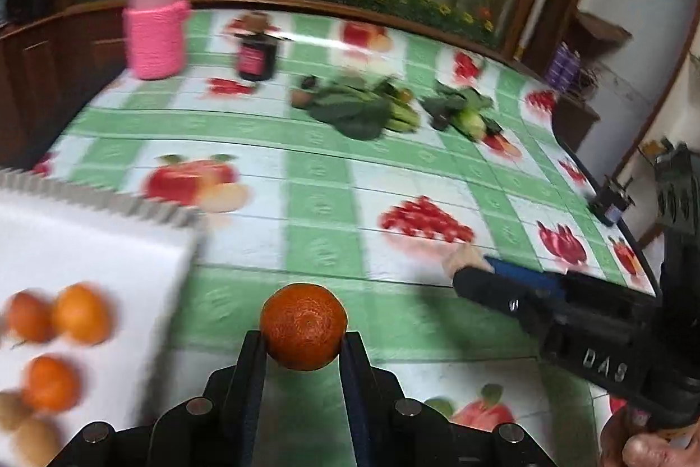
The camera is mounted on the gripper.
Measure the width of the orange tangerine from the image. [centimetres] Tell me briefly. Around 3.1 centimeters, I'd say.
How far off is the orange tangerine from whoever took this picture in centimetres? Tell me briefly. About 11.5 centimeters.
The dark small jar @ (256, 54) is how far from the camera in centimetres? Tell me briefly. Somewhere near 37.8 centimeters.
Length of the straight line joining the white tray @ (25, 237) and the orange tangerine @ (304, 326) in centimetres? Tell me briefly. Best guess: 21.9 centimeters.
Please tell me the depth of the pink-sleeved jar @ (155, 15) as seen from the camera. [centimetres] Tell me briefly. Looks like 30.7 centimeters.
